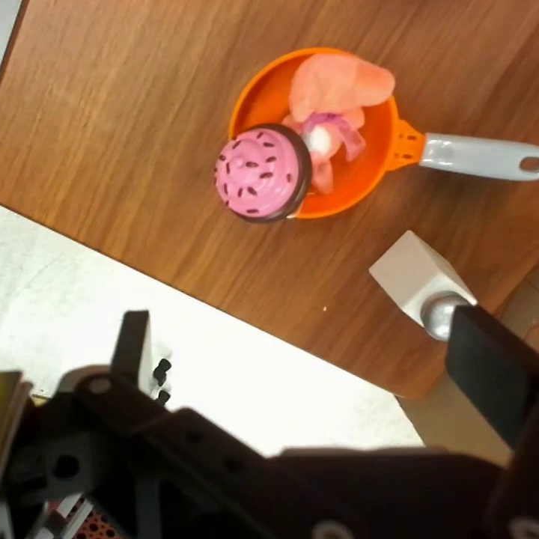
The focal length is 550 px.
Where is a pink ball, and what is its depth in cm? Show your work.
Location: (257, 174)
Opposite edges: (215, 182), (310, 165)
Size in pixels = sqrt((310 - 215)^2 + (182 - 165)^2) = 97 px
Actual size ≈ 4.6 cm
Depth = focal length * actual size / size in pixels = 550 * 4.6 / 97 = 26.1 cm
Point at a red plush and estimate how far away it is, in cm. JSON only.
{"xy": [334, 83], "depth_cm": 26.2}
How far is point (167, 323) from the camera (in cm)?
122.1
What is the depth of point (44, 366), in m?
1.302
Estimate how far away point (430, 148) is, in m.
0.283
